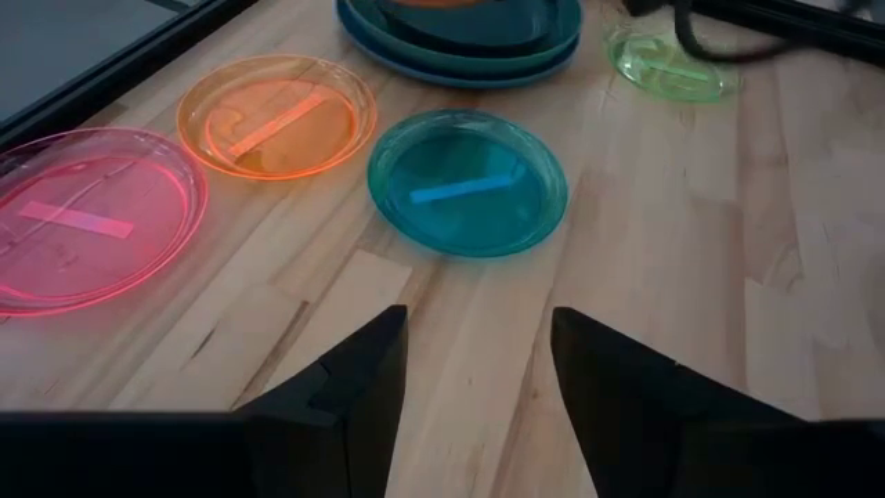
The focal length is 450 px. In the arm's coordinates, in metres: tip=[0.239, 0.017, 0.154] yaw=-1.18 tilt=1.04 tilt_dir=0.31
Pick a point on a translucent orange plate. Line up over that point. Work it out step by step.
Translucent orange plate: pixel (278, 115)
Going straight down, the gripper lands at: (422, 483)
Offset right in the picture: about -0.137 m
Offset up in the picture: about 0.280 m
Picture right, in the arm's axes = (cos(yaw), sin(yaw)) = (cos(-1.18), sin(-1.18)) = (0.381, -0.925)
Picture up, in the arm's axes = (-sin(yaw), cos(yaw)) = (0.925, 0.381)
Move = offset right * picture right + offset up * picture up = -0.137 * (0.381, -0.925) + 0.280 * (0.925, 0.381) = (0.207, 0.233) m
Target = tip + move = (0.239, 0.017) + (0.207, 0.233) = (0.446, 0.250) m
Distance to move = sqrt(0.207^2 + 0.233^2) = 0.312 m
Lined up to begin with (within 0.02 m)? 0.312 >= 0.02, so no
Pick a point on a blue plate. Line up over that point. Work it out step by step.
Blue plate: pixel (444, 78)
Going straight down, the gripper lands at: (422, 483)
Offset right in the picture: about 0.005 m
Offset up in the picture: about 0.334 m
Picture right, in the arm's axes = (cos(yaw), sin(yaw)) = (cos(-1.18), sin(-1.18)) = (0.381, -0.925)
Picture up, in the arm's axes = (-sin(yaw), cos(yaw)) = (0.925, 0.381)
Move = offset right * picture right + offset up * picture up = 0.005 * (0.381, -0.925) + 0.334 * (0.925, 0.381) = (0.311, 0.123) m
Target = tip + move = (0.239, 0.017) + (0.311, 0.123) = (0.550, 0.140) m
Distance to move = sqrt(0.311^2 + 0.123^2) = 0.334 m
Lined up to begin with (within 0.02 m)? 0.334 >= 0.02, so no
